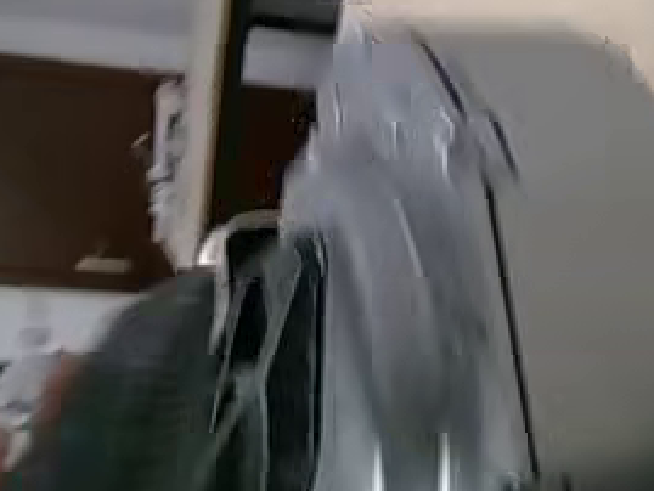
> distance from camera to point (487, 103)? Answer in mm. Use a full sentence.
Point (487, 103) is at a depth of 89 millimeters.
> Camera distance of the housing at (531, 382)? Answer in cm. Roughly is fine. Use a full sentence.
Seen from the camera, the housing at (531, 382) lies at a depth of 8 centimeters.
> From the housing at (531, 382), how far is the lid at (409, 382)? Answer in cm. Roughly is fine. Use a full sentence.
Between the housing at (531, 382) and the lid at (409, 382), the distance is 2 centimeters.
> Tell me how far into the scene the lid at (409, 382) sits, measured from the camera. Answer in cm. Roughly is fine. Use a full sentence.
In this image, the depth of the lid at (409, 382) is roughly 10 centimeters.
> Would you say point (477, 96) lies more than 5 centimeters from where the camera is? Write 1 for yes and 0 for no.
1
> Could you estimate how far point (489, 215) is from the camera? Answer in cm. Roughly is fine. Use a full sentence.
The camera is separated from point (489, 215) by 8 centimeters.
